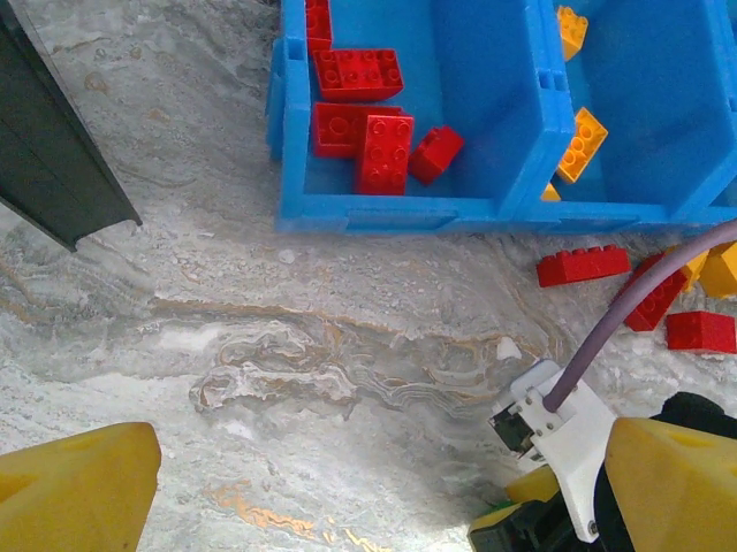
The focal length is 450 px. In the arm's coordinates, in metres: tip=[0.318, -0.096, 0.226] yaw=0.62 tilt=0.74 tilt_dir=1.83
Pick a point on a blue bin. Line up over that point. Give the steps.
Blue bin: pixel (479, 60)
Going straight down, the gripper lands at: (282, 404)
Error right in the image ~ 0.121 m
Error up in the image ~ 0.235 m
Image right, in the arm's axes = (cos(yaw), sin(yaw)) = (cos(0.62), sin(0.62)) = (0.814, 0.581)
Image up, in the arm's axes = (-sin(yaw), cos(yaw)) = (-0.581, 0.814)
Move = error right * image right + error up * image up = 0.121 * (0.814, 0.581) + 0.235 * (-0.581, 0.814) = (-0.038, 0.262) m
New position = tip + move = (0.318, -0.096) + (-0.038, 0.262) = (0.280, 0.166) m
Distance to move = sqrt((-0.038)**2 + 0.262**2) = 0.265 m
Lined up to begin with (within 0.02 m)? 0.265 >= 0.02, so no
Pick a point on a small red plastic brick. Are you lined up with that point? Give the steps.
Small red plastic brick: pixel (699, 330)
Going straight down, the gripper lands at: (282, 404)
Error right in the image ~ 0.331 m
Error up in the image ~ 0.055 m
Image right, in the arm's axes = (cos(yaw), sin(yaw)) = (cos(0.62), sin(0.62)) = (0.814, 0.581)
Image up, in the arm's axes = (-sin(yaw), cos(yaw)) = (-0.581, 0.814)
Move = error right * image right + error up * image up = 0.331 * (0.814, 0.581) + 0.055 * (-0.581, 0.814) = (0.237, 0.237) m
New position = tip + move = (0.318, -0.096) + (0.237, 0.237) = (0.555, 0.141) m
Distance to move = sqrt(0.237**2 + 0.237**2) = 0.335 m
Lined up (within 0.02 m)? 0.335 >= 0.02, so no
